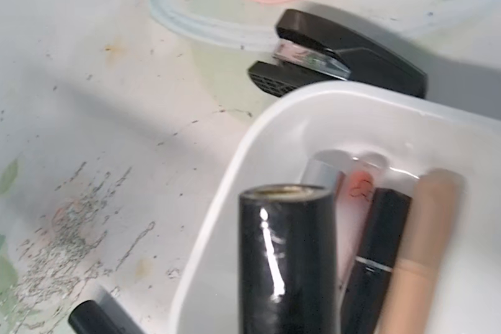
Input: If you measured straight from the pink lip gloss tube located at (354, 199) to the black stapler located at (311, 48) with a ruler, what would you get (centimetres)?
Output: I get 9.3 cm.
